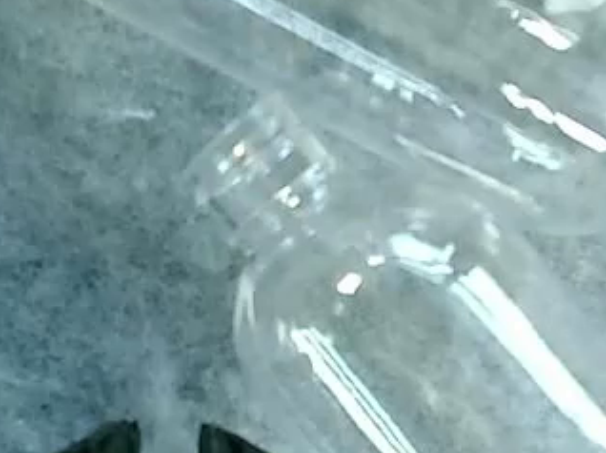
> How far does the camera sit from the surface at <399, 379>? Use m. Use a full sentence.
The range from the camera to the surface at <399, 379> is 0.140 m.
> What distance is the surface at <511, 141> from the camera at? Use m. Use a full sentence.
The camera is separated from the surface at <511, 141> by 0.149 m.
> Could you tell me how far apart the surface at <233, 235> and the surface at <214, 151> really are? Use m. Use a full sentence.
In the real scene, the surface at <233, 235> and the surface at <214, 151> are separated by 0.014 m, point to point.
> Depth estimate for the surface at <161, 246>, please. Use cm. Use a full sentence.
In this image, the depth of the surface at <161, 246> is roughly 13.2 cm.
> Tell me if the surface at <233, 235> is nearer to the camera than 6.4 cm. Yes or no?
no
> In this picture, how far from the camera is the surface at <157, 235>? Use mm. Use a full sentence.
The depth of the surface at <157, 235> is 132 mm.
